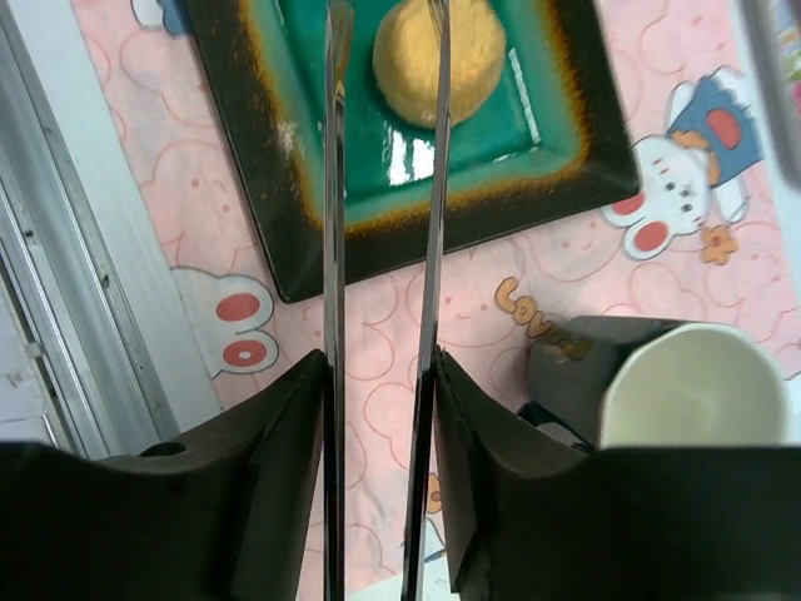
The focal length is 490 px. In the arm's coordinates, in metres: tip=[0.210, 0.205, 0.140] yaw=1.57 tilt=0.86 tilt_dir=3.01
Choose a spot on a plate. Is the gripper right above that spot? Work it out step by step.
Plate: at (250, 162)
Where the gripper would land: (355, 327)
Error right in the picture: about -0.054 m
Error up in the picture: about 0.086 m
Picture right, in the arm's axes = (cos(yaw), sin(yaw)) = (cos(1.57), sin(1.57)) = (0.001, 1.000)
Picture up, in the arm's axes = (-sin(yaw), cos(yaw)) = (-1.000, 0.001)
Move = error right * picture right + error up * picture up = -0.054 * (0.001, 1.000) + 0.086 * (-1.000, 0.001) = (-0.086, -0.054) m
Goal = tip + move = (0.210, 0.205) + (-0.086, -0.054) = (0.124, 0.151) m
Distance to move = sqrt((-0.086)^2 + (-0.054)^2) = 0.102 m
Lined up (within 0.02 m)? 0.102 >= 0.02, so no
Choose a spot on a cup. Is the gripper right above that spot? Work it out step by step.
Cup: at (687, 388)
Where the gripper would land: (355, 327)
Error right in the picture: about 0.129 m
Error up in the picture: about -0.018 m
Picture right, in the arm's axes = (cos(yaw), sin(yaw)) = (cos(1.57), sin(1.57)) = (0.001, 1.000)
Picture up, in the arm's axes = (-sin(yaw), cos(yaw)) = (-1.000, 0.001)
Move = error right * picture right + error up * picture up = 0.129 * (0.001, 1.000) + (-0.018) * (-1.000, 0.001) = (0.018, 0.129) m
Goal = tip + move = (0.210, 0.205) + (0.018, 0.129) = (0.228, 0.334) m
Distance to move = sqrt(0.018^2 + 0.129^2) = 0.130 m
Lined up (within 0.02 m)? 0.130 >= 0.02, so no
